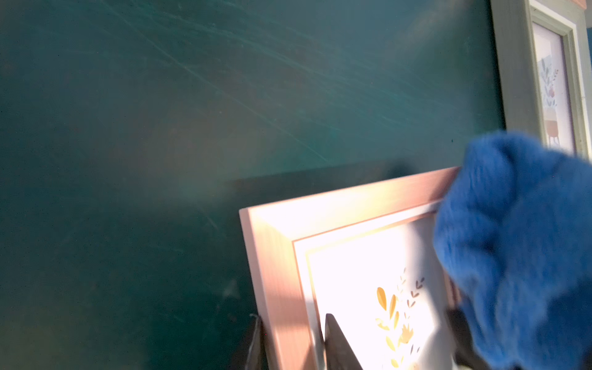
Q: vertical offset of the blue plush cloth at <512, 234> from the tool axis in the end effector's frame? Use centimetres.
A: Shift 2.6 cm up.
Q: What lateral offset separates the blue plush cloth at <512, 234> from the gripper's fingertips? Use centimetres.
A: 10.6 cm right or so.
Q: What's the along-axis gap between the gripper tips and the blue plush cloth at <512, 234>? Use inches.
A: Close to 0.7 in.
